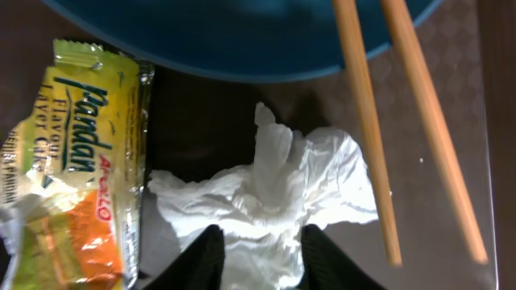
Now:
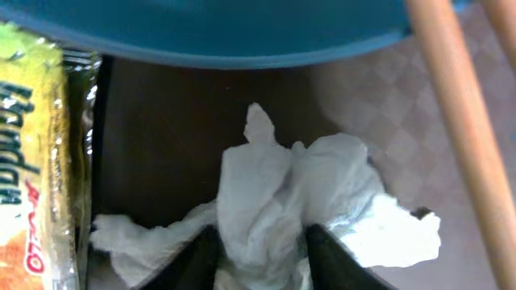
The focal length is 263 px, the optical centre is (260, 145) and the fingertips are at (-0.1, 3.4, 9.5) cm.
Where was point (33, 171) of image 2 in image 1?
[106, 147]
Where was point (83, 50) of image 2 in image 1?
[143, 63]
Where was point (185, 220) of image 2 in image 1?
[212, 179]
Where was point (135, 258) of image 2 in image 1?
[174, 203]
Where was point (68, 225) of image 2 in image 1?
[134, 184]
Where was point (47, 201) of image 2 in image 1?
[123, 166]
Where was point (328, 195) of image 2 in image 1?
[325, 163]
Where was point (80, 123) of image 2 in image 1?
[140, 114]
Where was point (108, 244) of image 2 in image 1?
[158, 190]
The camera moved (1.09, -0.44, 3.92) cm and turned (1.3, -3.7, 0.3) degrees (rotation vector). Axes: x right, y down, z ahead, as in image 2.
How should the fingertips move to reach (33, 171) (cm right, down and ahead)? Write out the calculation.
Match in image 1: (106, 147)
Lens distortion: small
Corrected for the turn = (106, 147) rotated by (-1.3, 3.7, -0.3) degrees = (128, 154)
Parallax in x = 128 - 33 = 95 px
Pixels from centre = 128 - 260 = -132 px
Depth = (focal length · move right - pixels from centre · move ahead) / parallax = (263 · 1.09 - (-132) · 3.92) / 95 = (286.67 - (-517.44)) / 95 = 804.11 / 95 = 8.5 cm
Right of the camera = (x - centre x) · depth / focal length = (33 - 260) · 8.5 / 263 = -7.3 cm
Down from the camera = (y - centre y) · depth / focal length = (171 - 145) · 8.5 / 263 = 0.8 cm
From the fingertips = (right, down, depth) - fingertips = (-7.3, 0.8, 8.5) - (-0.1, 3.4, 9.5) = (-7.2, -2.6, -1.0) cm
Between the fingers? no
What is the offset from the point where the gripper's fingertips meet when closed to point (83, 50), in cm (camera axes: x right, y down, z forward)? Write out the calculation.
Match in image 1: (143, 63)
Lens distortion: small
Corrected for the turn = (143, 63) rotated by (-1.3, 3.7, -0.3) degrees = (163, 72)
Parallax in x = 163 - 83 = 80 px
Pixels from centre = 163 - 260 = -97 px
Depth = (focal length · move right - pixels from centre · move ahead) / parallax = (263 · 1.09 - (-97) · 3.92) / 80 = (286.67 - (-380.24)) / 80 = 666.91 / 80 = 8.3 cm
Right of the camera = (x - centre x) · depth / focal length = (83 - 260) · 8.3 / 263 = -5.6 cm
Down from the camera = (y - centre y) · depth / focal length = (50 - 145) · 8.3 / 263 = -3.0 cm
From the fingertips = (right, down, depth) - fingertips = (-5.6, -3.0, 8.3) - (-0.1, 3.4, 9.5) = (-5.5, -6.4, -1.2) cm
Between the fingers? no
